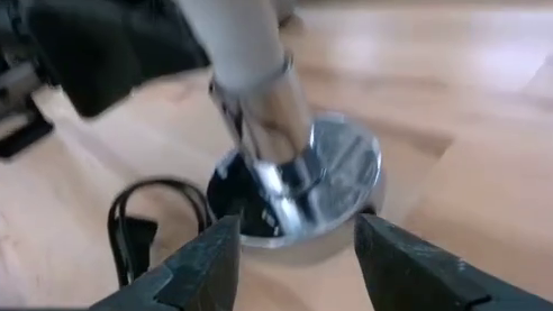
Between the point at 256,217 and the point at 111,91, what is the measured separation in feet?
0.314

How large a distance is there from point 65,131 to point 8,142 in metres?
0.233

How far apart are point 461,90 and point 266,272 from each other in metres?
0.168

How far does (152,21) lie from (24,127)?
9.4 centimetres

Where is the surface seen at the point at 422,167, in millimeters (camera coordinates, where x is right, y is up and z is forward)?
(78, -7, 199)

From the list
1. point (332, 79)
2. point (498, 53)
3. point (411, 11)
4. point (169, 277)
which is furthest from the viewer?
point (411, 11)

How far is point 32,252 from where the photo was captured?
0.820 ft

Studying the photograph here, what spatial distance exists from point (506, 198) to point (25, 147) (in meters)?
0.236

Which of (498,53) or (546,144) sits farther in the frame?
(498,53)

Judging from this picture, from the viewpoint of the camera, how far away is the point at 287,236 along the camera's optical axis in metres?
0.184

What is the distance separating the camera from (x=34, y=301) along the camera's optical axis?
0.698ft

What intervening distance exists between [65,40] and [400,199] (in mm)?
173

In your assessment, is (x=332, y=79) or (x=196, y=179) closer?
(x=196, y=179)

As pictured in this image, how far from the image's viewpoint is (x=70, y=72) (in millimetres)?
168

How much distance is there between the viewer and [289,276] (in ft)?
0.568

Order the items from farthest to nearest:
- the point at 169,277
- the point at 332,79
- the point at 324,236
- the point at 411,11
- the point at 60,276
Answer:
the point at 411,11
the point at 332,79
the point at 60,276
the point at 324,236
the point at 169,277

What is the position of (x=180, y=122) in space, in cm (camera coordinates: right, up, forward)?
(-8.5, 2.8, 32.4)

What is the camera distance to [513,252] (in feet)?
0.491

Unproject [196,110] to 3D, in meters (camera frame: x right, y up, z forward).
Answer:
(-0.073, 0.040, 0.332)

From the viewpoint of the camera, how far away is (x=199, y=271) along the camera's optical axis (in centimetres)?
7.0

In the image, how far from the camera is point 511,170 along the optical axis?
0.180 meters

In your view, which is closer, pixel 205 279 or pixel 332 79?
pixel 205 279

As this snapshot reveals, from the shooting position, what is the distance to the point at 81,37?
0.156 metres
